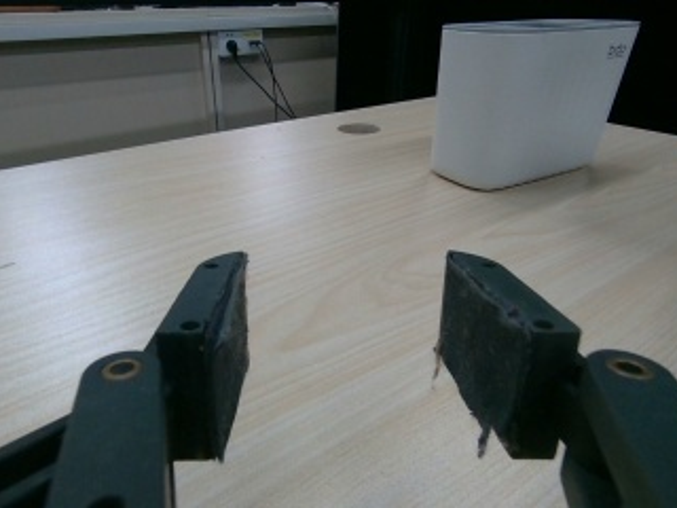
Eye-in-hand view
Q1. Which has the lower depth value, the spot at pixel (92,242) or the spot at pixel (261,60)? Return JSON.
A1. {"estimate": "spot at pixel (92,242)"}

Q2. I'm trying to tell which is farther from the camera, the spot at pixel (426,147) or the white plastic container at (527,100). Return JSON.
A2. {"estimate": "spot at pixel (426,147)"}

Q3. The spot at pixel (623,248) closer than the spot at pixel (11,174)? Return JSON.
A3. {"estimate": true}

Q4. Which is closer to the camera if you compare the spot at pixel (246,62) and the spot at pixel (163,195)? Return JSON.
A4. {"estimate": "spot at pixel (163,195)"}

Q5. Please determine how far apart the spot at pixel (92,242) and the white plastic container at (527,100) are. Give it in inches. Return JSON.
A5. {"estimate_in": 12.0}

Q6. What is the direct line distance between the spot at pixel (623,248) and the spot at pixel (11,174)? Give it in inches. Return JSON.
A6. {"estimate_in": 18.2}

